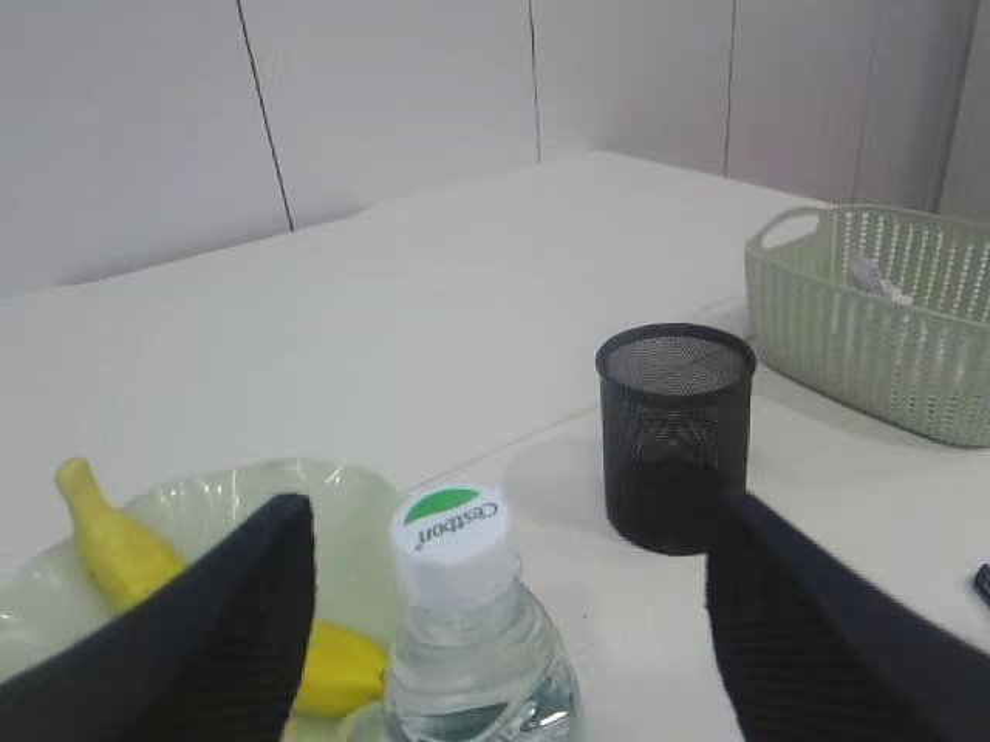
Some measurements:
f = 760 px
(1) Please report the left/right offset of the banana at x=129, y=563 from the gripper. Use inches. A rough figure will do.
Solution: Measured left/right from the fingertips, the banana at x=129, y=563 sits 7 in to the left.
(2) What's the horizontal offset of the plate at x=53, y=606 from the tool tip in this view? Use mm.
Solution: Compared with the fingertips, the plate at x=53, y=606 sits off to the side by 221 mm to the left.
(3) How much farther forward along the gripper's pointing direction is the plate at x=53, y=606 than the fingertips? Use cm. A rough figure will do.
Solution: Projected onto the approach axis, the distance from the fingertips to the plate at x=53, y=606 comes to 20 cm.
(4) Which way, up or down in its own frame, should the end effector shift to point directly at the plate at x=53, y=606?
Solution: In gripper coordinates, the vertical direction toward the plate at x=53, y=606 is down.
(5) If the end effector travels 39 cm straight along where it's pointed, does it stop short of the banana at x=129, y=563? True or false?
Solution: false
